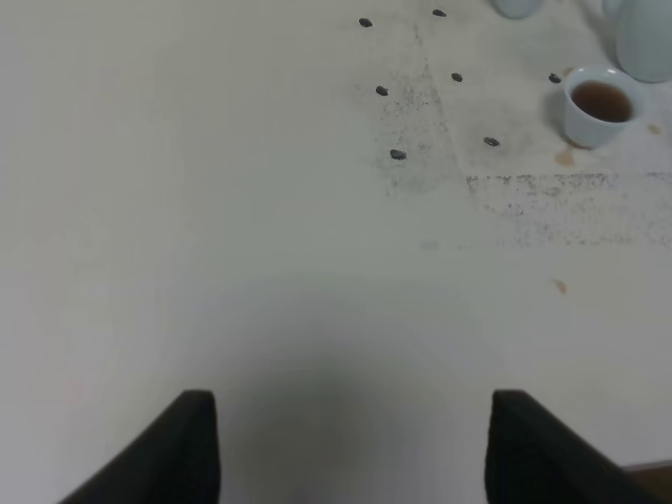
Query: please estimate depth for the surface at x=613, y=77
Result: 435 millimetres
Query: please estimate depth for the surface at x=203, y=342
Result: 341 millimetres
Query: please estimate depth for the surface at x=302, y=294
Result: 363 millimetres
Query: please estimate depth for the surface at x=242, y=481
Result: 303 millimetres
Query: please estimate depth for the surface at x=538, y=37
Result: 505 millimetres
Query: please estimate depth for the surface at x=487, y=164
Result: 429 millimetres
